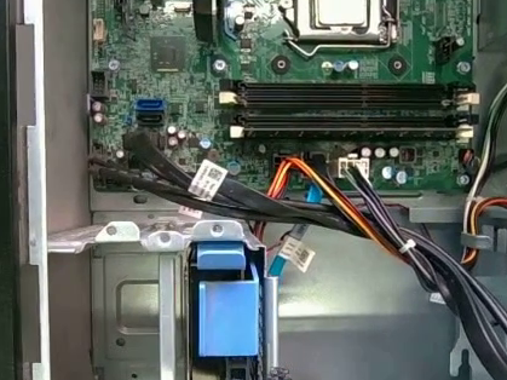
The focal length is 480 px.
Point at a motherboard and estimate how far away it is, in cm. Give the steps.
Pixel: (255, 40)
Opposite edges: (91, 54), (472, 54)
Size in the image = 472 - 91 = 381 px
Real size: about 24.5 cm
Distance = focal length * real size / size in the image = 480 * 24.5 / 381 = 30.9 cm
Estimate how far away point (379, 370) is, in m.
0.33
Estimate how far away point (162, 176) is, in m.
0.25
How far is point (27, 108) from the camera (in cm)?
15.0
